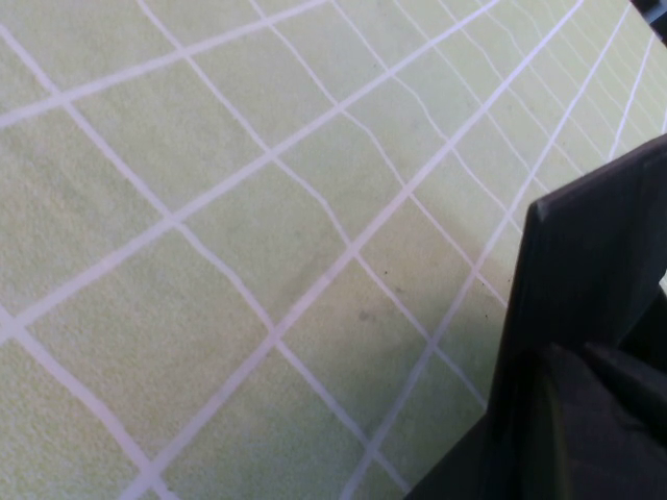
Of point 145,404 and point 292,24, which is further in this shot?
point 292,24

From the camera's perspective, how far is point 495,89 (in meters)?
0.322

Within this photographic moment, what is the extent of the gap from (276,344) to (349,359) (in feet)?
0.080

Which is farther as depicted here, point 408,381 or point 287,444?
point 408,381

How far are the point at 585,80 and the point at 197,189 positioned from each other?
0.341 metres

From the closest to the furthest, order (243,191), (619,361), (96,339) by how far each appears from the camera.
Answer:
(619,361), (96,339), (243,191)

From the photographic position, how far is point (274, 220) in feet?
0.594

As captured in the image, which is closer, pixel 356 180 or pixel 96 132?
pixel 96 132

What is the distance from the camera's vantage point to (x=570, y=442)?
7.9cm

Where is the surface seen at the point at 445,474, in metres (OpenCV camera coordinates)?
(0.029, 0.055, 0.161)

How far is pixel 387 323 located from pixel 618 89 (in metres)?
0.361

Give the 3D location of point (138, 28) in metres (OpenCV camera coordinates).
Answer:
(-0.055, -0.066, 0.182)

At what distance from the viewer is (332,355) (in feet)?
0.565

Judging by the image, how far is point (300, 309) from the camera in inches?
6.78

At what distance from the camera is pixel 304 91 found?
219 millimetres

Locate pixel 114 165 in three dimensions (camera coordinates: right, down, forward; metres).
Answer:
(-0.053, -0.023, 0.155)

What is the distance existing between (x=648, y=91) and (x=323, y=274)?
446 millimetres

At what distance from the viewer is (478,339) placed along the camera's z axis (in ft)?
0.715

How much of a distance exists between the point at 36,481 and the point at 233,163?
9.8 centimetres

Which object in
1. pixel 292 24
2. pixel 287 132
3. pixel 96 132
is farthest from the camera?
pixel 292 24

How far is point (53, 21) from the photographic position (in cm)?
16.4

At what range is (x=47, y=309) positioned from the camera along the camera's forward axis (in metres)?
0.129

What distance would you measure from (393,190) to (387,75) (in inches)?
2.38
